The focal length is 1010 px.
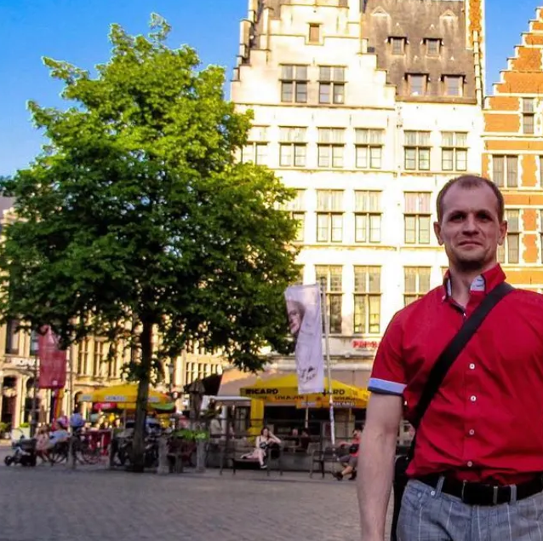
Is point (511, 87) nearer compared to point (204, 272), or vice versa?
point (204, 272)

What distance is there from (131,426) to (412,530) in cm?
3733

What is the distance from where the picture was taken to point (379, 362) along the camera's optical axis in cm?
314

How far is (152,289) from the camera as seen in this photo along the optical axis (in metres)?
28.2

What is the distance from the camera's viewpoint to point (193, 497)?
60.1 feet

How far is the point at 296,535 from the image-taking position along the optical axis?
12403mm

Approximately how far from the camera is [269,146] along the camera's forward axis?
43.3m

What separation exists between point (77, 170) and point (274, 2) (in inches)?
908

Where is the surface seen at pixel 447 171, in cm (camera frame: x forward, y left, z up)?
(4289, -753, 423)

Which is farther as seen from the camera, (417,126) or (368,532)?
(417,126)

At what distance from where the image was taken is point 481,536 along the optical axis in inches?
112

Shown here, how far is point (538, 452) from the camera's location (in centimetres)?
293

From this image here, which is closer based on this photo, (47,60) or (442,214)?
(442,214)

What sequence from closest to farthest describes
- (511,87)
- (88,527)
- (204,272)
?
(88,527)
(204,272)
(511,87)

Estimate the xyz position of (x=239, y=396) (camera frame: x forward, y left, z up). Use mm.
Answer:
(35339, 1117, -4427)

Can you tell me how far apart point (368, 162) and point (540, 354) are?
1607 inches

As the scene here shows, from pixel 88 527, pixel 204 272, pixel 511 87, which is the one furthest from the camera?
pixel 511 87

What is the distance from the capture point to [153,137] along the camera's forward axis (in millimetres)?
29659

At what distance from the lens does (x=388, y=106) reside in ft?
143

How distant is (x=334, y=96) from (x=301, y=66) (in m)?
1.93

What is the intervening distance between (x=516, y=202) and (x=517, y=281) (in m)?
3.52

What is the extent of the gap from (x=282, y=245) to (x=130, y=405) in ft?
37.0

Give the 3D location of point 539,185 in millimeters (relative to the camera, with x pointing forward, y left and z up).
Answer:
(42641, -11439, 3641)
